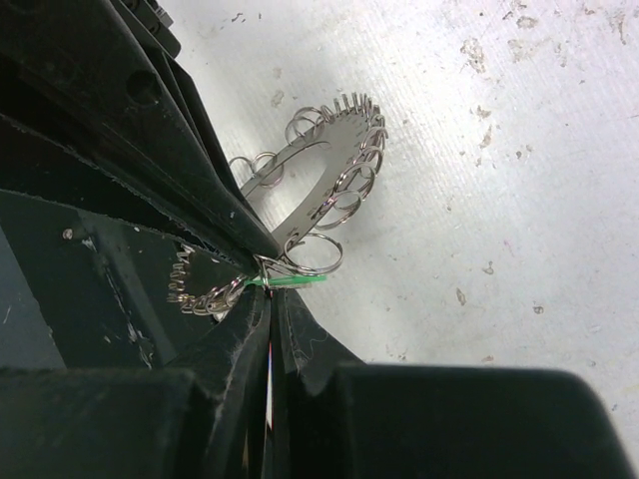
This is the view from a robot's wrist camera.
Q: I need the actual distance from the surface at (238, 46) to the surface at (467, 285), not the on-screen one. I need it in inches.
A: 8.5 in
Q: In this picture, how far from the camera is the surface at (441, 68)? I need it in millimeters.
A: 271 mm
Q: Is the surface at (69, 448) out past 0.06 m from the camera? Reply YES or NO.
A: NO
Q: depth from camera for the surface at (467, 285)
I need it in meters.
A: 0.279 m
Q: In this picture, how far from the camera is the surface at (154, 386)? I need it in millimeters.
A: 32 mm
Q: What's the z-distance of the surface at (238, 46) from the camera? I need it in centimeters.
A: 28.8 cm
